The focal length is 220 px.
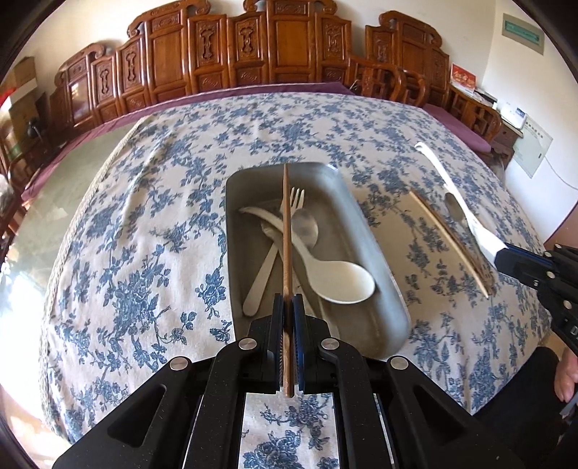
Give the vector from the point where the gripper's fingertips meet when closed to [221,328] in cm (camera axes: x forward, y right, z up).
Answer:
(5.3, -5.9, -3.9)

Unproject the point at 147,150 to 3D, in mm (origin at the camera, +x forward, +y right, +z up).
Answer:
(367, -296, 201)

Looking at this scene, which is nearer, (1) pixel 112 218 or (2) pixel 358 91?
(1) pixel 112 218

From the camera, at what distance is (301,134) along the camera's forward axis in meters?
0.386

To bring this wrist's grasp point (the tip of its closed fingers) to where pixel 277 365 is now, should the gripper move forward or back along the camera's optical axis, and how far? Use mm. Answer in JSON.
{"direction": "back", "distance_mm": 57}

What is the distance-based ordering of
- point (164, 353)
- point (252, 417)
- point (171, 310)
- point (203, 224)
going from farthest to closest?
point (203, 224)
point (171, 310)
point (164, 353)
point (252, 417)

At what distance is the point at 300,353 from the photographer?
0.078 m

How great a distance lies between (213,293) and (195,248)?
60 mm

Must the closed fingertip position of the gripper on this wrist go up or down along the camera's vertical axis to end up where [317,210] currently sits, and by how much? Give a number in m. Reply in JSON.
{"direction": "up", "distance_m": 0.077}

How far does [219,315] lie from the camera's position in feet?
0.624

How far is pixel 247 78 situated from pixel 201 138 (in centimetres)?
92.4

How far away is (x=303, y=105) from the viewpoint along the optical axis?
0.486 m

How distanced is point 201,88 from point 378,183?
1.195m

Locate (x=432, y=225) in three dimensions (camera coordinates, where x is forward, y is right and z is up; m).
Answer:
(0.264, 0.202, 0.029)

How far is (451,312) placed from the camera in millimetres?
191

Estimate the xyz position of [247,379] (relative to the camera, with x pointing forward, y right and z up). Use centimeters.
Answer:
(6.6, -1.4, -4.6)

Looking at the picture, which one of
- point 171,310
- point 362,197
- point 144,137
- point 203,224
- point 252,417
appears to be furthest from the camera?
point 144,137

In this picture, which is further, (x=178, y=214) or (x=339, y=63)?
(x=339, y=63)

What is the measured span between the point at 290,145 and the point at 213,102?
0.357 metres

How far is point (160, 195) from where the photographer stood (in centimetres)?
28.3

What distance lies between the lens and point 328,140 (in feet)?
1.227

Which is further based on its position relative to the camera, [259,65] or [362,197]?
[259,65]

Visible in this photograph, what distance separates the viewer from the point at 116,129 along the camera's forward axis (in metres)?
0.476

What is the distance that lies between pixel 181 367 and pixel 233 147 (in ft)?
1.174

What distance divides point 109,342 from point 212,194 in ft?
0.740

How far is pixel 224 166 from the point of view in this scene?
0.319 metres

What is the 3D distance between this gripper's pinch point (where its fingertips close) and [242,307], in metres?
0.073
